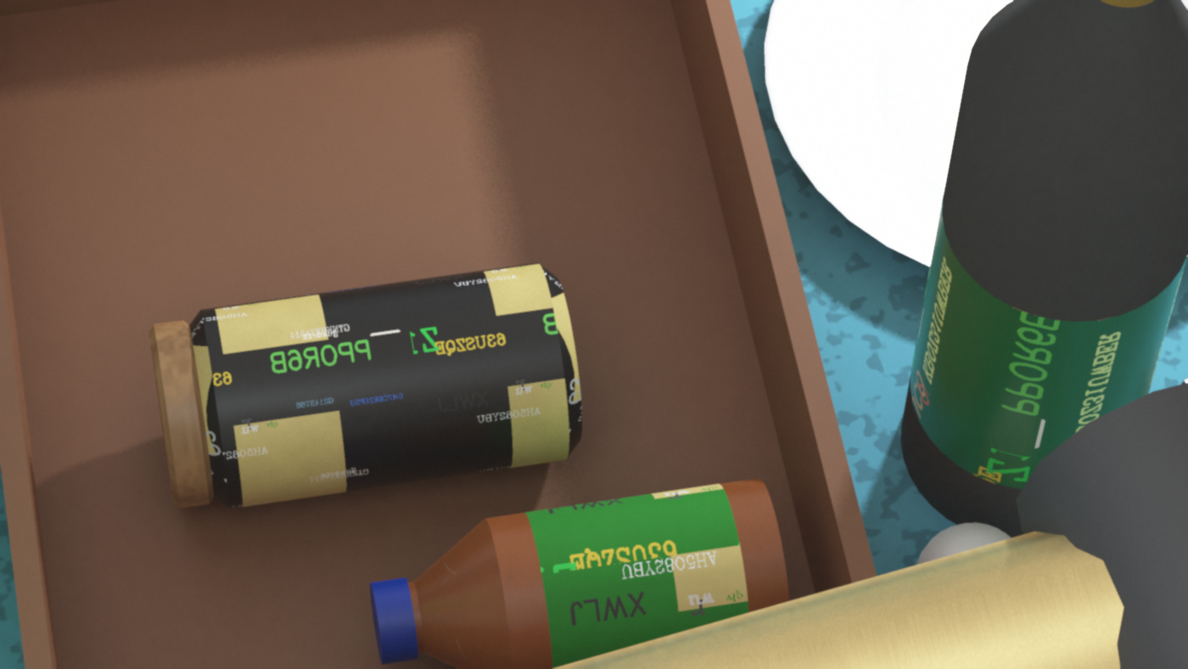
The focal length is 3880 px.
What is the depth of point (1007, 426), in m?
1.401
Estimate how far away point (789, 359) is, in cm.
143.5
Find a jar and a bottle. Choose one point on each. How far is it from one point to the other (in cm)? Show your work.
Jar: at (367, 387), depth ≈ 141.3 cm
Bottle: at (587, 579), depth ≈ 138.1 cm
Gap across the image ≈ 10.5 cm
Depth gap = 141.3 − 138.1 = 3.2 cm
Straight-line distance = √(gap across the image² + depth gap²) = √(10.5² + 3.2²) = 11.0 cm
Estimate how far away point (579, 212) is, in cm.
154.0
